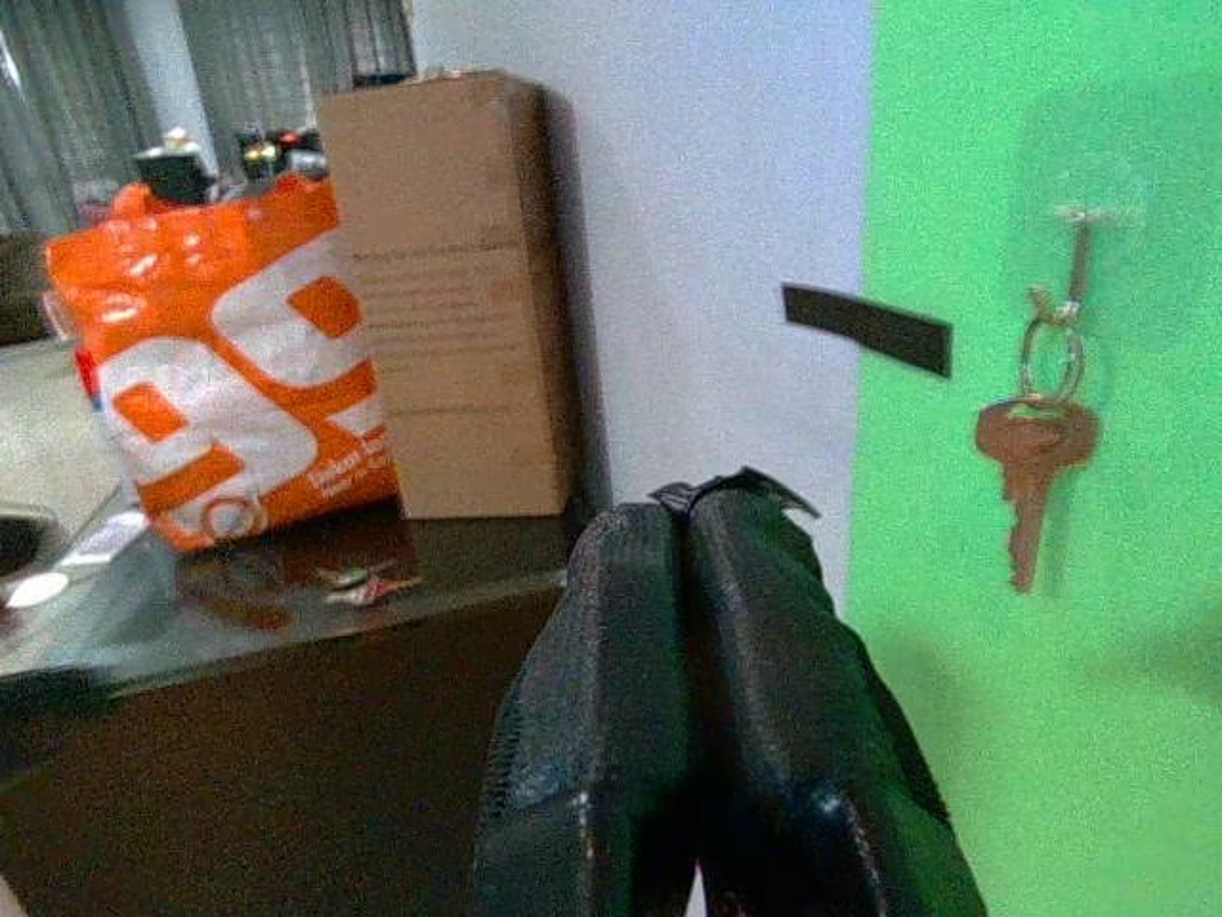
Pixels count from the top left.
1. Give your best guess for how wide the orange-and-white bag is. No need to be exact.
Roughly 28 cm.
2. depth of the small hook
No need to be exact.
Roughly 18 cm.
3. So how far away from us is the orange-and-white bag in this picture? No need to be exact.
Roughly 74 cm.
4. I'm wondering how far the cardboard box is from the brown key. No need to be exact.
Roughly 57 cm.
